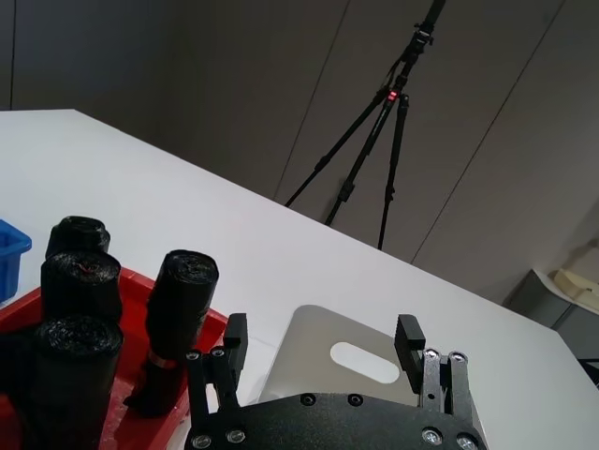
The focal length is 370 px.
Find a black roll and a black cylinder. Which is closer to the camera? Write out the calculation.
Black roll: pixel (61, 407), depth ~ 20.3 cm
Black cylinder: pixel (80, 278), depth ~ 24.3 cm
Compare the depths: 20.3 < 24.3
Closer to the camera: black roll
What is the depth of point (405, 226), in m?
2.873
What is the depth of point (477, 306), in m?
0.950
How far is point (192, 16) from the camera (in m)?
2.570
